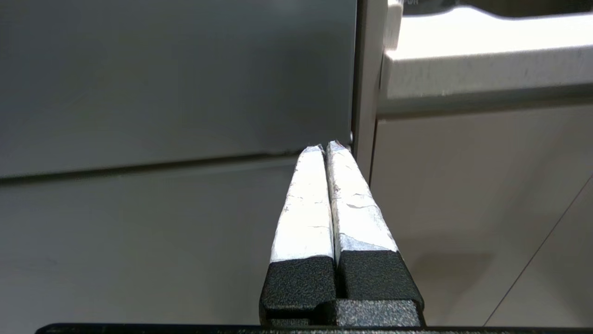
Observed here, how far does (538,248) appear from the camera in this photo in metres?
0.533

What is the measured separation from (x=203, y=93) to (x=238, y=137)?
0.046m

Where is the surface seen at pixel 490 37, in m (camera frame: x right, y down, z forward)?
(0.209, -0.148, 0.324)

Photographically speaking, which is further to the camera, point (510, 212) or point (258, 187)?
point (510, 212)

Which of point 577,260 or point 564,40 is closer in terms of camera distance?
point 564,40

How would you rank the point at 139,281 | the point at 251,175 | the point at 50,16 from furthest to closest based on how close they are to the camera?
the point at 139,281
the point at 251,175
the point at 50,16

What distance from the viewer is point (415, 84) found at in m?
0.303

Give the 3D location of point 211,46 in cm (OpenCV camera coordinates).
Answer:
(-6.1, -8.8, 20.8)

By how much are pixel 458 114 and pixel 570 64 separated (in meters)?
0.109

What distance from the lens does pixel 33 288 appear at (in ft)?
1.136

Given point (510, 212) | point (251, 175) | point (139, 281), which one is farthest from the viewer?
point (510, 212)

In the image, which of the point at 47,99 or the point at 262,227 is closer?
the point at 47,99

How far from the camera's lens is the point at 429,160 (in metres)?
0.391

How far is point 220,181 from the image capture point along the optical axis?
0.922ft

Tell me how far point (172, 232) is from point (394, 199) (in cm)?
29.5

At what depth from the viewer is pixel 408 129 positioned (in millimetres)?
357

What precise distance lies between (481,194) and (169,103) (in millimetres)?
429

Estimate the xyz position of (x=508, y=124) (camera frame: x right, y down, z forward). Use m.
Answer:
(0.256, -0.060, 0.364)

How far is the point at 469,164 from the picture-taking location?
0.400m

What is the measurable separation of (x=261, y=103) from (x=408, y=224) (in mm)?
332

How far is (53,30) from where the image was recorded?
19.5 cm

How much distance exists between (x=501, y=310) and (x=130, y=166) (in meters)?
0.798

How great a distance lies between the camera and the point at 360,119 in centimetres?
34.3
